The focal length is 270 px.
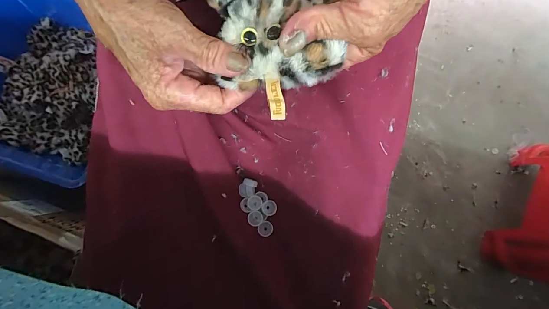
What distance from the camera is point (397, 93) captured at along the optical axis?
0.26 metres

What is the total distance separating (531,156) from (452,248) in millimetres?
357

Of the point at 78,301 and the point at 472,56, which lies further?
the point at 472,56

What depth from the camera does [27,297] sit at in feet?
0.43

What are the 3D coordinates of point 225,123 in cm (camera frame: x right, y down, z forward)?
(-5.4, -3.4, 30.4)

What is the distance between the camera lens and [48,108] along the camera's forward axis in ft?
2.69

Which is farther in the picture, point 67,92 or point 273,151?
point 67,92

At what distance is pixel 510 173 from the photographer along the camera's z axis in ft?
2.90

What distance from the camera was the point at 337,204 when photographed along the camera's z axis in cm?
25.8

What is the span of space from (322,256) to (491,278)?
84.3 cm

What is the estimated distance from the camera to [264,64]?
18.5 cm

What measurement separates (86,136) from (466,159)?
47.44 inches

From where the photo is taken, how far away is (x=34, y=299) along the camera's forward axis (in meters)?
0.13

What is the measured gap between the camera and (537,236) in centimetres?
69.0

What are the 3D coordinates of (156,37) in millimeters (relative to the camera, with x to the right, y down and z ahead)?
(-73, -72, 171)

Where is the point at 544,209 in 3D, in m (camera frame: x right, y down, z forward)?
(0.695, 0.142, 0.706)

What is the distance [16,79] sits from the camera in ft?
2.69

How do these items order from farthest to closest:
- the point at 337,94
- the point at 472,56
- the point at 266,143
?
the point at 472,56 > the point at 266,143 > the point at 337,94

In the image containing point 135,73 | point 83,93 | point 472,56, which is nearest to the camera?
point 135,73

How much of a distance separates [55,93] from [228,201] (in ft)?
2.73

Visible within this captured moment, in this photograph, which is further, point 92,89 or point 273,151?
point 92,89

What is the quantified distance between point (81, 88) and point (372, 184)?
899 mm

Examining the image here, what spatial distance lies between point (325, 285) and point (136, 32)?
0.26 metres
